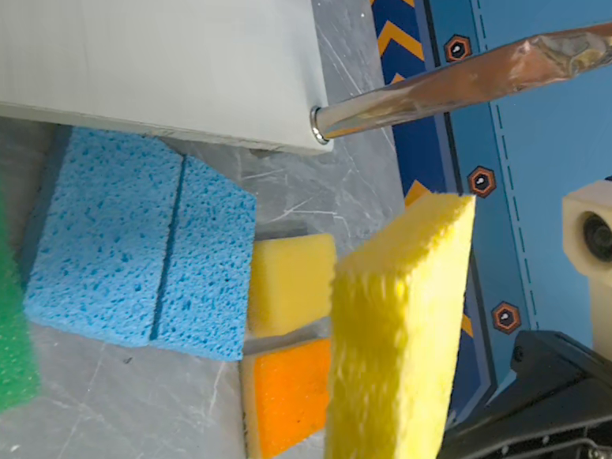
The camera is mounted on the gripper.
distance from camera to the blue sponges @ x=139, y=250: 34cm
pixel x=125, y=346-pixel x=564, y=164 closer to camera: pixel x=125, y=346
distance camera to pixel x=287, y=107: 41cm
